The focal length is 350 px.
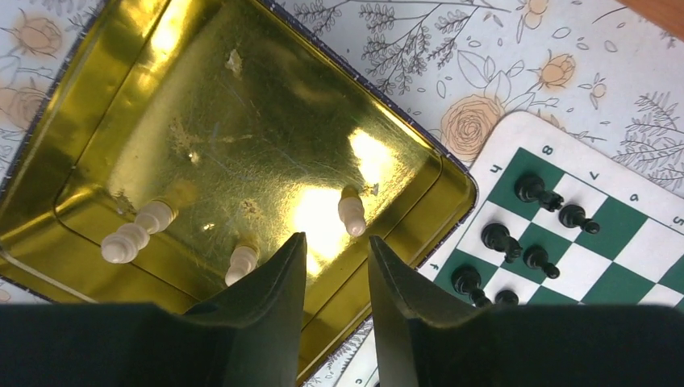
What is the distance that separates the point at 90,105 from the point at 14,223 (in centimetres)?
6.9

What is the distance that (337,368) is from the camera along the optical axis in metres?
0.258

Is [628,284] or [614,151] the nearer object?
[614,151]

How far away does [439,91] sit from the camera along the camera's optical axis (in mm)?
193

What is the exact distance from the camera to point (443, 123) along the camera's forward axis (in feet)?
0.655

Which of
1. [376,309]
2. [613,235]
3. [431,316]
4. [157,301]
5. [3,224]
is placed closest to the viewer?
[431,316]

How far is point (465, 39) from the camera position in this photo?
18.4cm

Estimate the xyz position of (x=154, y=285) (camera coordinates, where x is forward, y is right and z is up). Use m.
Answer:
(0.214, -0.118, -0.055)

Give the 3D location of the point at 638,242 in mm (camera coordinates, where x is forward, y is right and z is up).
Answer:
(235, 202, -31)

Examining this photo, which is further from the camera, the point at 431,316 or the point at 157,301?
the point at 157,301

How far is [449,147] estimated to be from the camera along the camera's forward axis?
0.673ft

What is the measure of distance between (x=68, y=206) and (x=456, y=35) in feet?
0.781

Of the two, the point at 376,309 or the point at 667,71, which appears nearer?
the point at 376,309

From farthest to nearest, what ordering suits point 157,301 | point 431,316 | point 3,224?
point 157,301 → point 3,224 → point 431,316

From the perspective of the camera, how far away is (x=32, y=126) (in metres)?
0.135

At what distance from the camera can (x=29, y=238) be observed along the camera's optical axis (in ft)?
0.575

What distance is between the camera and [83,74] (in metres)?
0.141

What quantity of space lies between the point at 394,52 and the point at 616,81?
0.430ft

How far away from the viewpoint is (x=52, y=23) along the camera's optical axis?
17.0 cm

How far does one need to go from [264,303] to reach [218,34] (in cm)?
14.9

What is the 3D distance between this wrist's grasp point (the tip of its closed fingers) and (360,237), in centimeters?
7.0

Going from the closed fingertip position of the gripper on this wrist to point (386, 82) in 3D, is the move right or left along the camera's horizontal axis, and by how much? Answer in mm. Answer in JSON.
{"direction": "right", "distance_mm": 26}

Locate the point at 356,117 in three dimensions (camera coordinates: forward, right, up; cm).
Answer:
(19.1, 0.7, 4.4)

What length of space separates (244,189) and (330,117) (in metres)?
0.065

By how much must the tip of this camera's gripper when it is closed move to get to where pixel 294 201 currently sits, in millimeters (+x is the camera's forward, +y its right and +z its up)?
(57, -27, 16)

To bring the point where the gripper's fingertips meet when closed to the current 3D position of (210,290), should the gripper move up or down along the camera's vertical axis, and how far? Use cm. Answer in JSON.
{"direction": "down", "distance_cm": 4.2}

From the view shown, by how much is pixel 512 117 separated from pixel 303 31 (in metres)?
0.134
